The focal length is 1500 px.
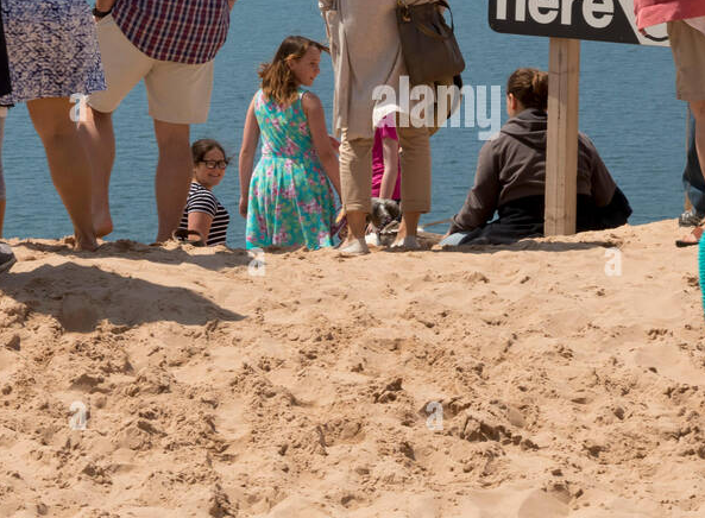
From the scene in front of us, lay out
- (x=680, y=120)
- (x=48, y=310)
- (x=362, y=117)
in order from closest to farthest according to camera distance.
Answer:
(x=48, y=310), (x=362, y=117), (x=680, y=120)

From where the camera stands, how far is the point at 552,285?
21.3 ft

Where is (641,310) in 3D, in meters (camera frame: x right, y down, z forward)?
(1.20, 0.22, 6.21)

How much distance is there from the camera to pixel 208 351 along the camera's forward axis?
579 cm

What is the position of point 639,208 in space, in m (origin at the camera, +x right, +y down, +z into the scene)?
(5.87, -1.03, 30.55)

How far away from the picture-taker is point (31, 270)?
6330mm

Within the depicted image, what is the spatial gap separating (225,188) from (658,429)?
3026cm

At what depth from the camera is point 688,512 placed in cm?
480

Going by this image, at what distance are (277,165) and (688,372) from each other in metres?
3.07

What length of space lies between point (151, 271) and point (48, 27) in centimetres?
113

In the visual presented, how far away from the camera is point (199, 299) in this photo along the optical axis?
6184 mm

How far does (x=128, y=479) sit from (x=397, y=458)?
897 mm

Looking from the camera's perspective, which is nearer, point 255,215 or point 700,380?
point 700,380

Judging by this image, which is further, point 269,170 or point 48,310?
point 269,170

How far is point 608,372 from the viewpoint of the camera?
5.77m

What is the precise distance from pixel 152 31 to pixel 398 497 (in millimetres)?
2967

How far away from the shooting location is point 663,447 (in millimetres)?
5269

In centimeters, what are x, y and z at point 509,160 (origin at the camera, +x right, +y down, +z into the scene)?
(85, -53, 809)

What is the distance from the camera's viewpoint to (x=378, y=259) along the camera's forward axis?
6897mm

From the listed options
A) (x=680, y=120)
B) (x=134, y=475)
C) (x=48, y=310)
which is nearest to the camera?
(x=134, y=475)

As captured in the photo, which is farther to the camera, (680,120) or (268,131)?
(680,120)

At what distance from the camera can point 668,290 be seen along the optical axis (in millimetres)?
6386

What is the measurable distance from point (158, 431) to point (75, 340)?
67 centimetres
